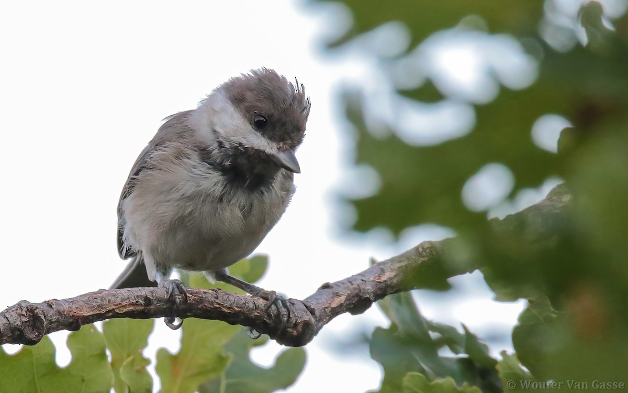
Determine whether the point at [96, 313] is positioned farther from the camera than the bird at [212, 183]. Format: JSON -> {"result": false}
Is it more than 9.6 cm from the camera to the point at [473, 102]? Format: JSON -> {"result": true}
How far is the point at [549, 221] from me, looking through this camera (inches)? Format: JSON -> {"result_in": 5.2}
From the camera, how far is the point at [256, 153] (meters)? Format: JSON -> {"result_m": 0.268}
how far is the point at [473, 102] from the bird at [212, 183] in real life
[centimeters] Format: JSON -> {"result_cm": 14.4}
